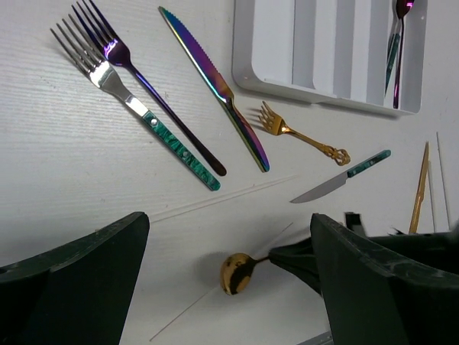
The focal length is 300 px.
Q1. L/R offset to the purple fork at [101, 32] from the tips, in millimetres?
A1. Left: 123 mm.

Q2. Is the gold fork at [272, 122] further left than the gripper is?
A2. No.

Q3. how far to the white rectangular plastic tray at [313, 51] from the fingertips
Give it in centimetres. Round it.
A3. Approximately 30 cm.

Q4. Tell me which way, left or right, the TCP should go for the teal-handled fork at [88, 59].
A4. Left.

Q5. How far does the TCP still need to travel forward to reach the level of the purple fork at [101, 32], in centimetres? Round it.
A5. Approximately 20 cm.

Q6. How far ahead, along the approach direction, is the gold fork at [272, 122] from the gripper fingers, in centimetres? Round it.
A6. Approximately 23 cm.

